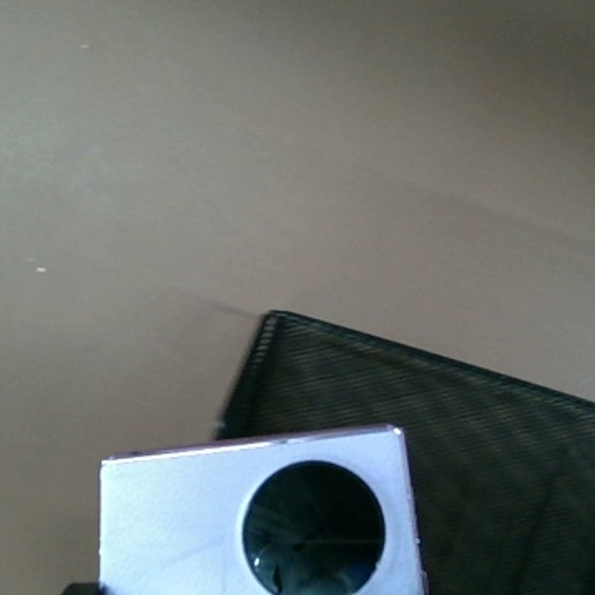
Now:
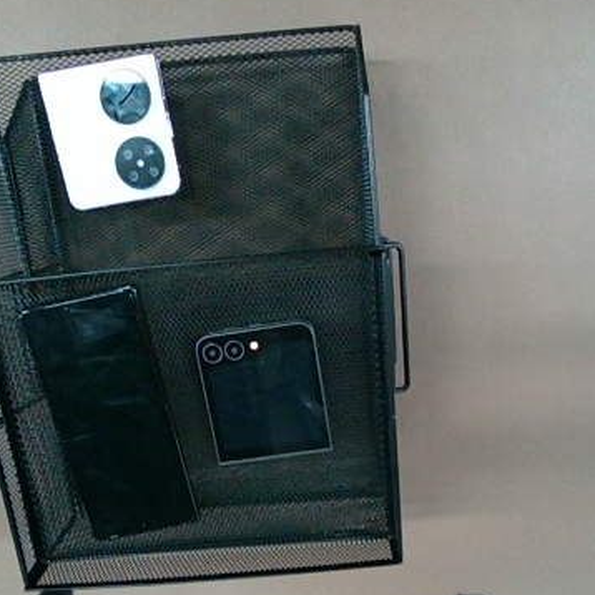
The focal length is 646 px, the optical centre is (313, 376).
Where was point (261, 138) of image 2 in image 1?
[518, 475]
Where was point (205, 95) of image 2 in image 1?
[476, 406]
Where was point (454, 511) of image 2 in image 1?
out of view
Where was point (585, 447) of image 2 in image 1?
out of view
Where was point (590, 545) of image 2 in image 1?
out of view
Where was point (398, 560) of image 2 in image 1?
out of view
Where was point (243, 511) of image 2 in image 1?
out of view
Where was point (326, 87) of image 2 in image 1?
out of view
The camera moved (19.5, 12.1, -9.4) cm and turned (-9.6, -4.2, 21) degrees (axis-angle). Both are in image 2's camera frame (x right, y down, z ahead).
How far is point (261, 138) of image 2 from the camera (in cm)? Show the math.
Same point in image 1: (518, 475)
Lens distortion: small
Corrected for the turn = (518, 475) rotated by (9.6, 4.2, -21) degrees = (573, 279)
Parallax in x = 573 - 261 = 312 px
Pixels from centre = 573 - 313 = 260 px
Depth = (focal length · move right - pixels from centre · move ahead) / parallax = (646 · 19.5 - 260 · (-9.4)) / 312 = (12597 - (-2444)) / 312 = 15041 / 312 = 48.2 cm
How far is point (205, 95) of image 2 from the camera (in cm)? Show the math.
Same point in image 1: (476, 406)
Lens distortion: small
Corrected for the turn = (476, 406) rotated by (9.6, 4.2, -21) degrees = (509, 227)
Parallax in x = 509 - 205 = 304 px
Pixels from centre = 509 - 313 = 196 px
Depth = (focal length · move right - pixels from centre · move ahead) / parallax = (646 · 19.5 - 196 · (-9.4)) / 304 = (12597 - (-1842.4)) / 304 = 14439.4 / 304 = 47.5 cm
